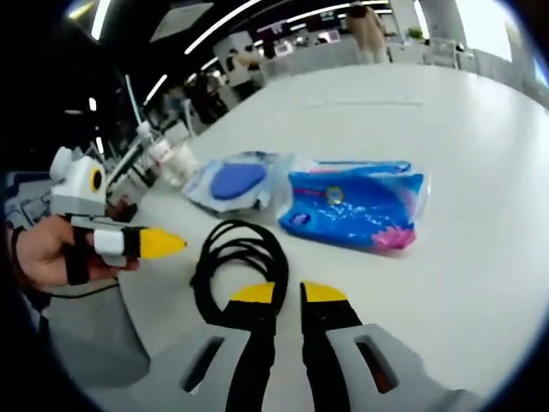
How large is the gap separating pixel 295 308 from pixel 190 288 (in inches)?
5.10

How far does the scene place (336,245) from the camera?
0.153 meters

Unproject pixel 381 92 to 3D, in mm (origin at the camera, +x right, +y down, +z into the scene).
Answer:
(241, -268, 341)

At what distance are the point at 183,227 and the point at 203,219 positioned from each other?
4.9cm

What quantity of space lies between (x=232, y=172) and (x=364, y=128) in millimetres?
227

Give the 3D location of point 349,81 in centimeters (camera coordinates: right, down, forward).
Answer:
(22.0, -39.9, 47.9)

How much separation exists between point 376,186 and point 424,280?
9.3cm

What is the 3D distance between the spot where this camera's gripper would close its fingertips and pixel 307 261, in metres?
0.027

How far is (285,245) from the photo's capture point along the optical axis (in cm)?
17.3

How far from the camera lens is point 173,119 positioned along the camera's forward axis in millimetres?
3493

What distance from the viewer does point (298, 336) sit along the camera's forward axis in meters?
0.110

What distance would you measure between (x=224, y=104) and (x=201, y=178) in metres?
4.081

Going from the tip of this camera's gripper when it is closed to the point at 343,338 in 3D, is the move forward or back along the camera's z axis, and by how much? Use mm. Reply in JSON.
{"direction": "back", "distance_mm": 80}

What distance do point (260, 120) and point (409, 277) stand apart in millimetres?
481

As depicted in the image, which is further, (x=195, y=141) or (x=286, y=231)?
(x=195, y=141)

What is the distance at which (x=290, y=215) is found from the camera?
186mm

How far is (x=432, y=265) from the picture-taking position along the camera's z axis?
0.333 ft

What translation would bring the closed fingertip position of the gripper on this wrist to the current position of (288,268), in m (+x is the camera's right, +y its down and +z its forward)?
(-0.007, 0.004, 0.026)

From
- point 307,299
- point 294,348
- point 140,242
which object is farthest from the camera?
point 140,242

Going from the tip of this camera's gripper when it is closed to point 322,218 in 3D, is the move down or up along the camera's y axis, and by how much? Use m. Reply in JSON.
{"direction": "up", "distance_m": 0.039}

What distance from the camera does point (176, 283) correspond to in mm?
187

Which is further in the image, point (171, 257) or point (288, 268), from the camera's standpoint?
point (171, 257)

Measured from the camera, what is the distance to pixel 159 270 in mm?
215

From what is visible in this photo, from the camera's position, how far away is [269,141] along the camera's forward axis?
0.344 m

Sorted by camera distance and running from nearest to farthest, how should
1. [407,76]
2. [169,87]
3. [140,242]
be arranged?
[140,242] → [407,76] → [169,87]

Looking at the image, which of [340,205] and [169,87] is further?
[169,87]

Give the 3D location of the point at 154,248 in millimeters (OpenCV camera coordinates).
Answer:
(-117, 43, 131)
